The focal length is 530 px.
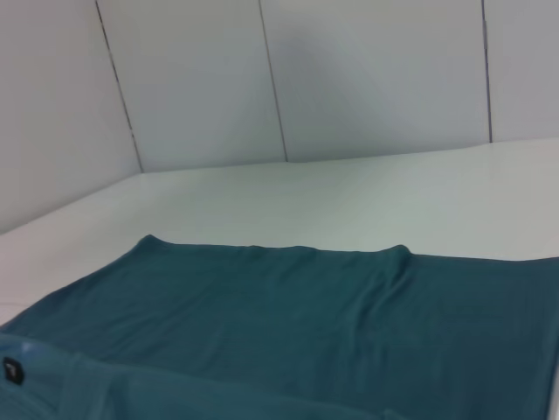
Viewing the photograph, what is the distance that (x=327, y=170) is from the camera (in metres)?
0.969

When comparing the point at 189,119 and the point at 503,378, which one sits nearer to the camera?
the point at 503,378

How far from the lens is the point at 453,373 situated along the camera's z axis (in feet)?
1.182

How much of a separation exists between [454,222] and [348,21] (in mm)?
470

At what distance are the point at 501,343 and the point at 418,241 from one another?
0.685 ft

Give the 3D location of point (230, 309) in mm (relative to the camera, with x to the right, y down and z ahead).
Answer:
(-52, 93, 508)

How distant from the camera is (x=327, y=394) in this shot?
1.179 ft

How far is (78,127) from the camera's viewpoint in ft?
3.518

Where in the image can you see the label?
[10,372]

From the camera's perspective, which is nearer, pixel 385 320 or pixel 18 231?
pixel 385 320

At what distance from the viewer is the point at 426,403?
1.099 feet

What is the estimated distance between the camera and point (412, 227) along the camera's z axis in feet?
2.051

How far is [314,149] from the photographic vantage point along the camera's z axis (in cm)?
104.3

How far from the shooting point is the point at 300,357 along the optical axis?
0.408 meters

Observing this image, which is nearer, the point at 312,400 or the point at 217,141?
the point at 312,400

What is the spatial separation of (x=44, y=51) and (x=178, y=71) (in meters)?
0.247

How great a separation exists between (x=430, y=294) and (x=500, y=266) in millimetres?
79

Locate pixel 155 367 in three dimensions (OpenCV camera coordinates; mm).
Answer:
(-105, 126, 433)
